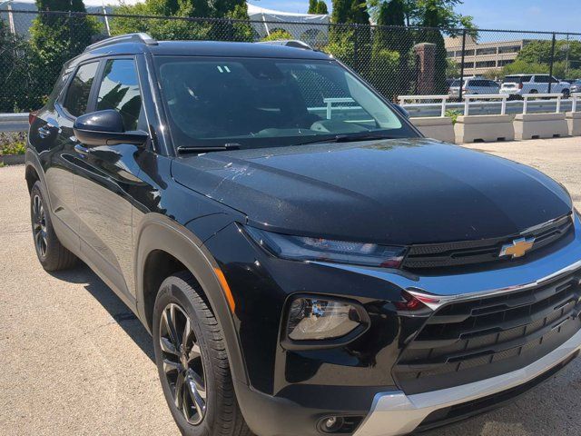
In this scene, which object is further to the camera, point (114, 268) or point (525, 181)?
point (114, 268)

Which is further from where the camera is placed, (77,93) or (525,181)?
(77,93)

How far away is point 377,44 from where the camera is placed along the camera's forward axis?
60.3 feet

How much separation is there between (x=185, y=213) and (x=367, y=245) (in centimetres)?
84

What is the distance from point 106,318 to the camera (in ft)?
13.8

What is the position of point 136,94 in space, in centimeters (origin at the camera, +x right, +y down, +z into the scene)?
(-87, -70, 332)

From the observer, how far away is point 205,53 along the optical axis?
3582mm

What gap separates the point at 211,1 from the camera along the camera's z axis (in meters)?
27.6

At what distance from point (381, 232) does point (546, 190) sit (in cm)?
105

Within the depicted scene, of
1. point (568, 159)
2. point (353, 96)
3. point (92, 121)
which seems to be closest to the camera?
point (92, 121)

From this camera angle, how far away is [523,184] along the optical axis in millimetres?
2666

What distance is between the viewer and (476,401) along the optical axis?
2.24m

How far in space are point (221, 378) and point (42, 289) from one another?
9.96ft

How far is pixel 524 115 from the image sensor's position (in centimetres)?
1580

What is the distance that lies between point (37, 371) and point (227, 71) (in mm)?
2100

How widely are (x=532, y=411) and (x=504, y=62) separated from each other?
62.2 m

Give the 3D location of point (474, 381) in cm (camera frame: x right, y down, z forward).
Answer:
(67, 60, 215)

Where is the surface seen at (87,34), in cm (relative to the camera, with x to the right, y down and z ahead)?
(-520, -471, 1499)

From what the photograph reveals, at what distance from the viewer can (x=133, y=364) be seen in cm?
353

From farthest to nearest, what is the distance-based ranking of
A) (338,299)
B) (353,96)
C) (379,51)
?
(379,51)
(353,96)
(338,299)

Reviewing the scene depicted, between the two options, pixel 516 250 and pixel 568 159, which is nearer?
pixel 516 250

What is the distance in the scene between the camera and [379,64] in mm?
18562

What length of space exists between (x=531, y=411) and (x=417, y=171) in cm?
141
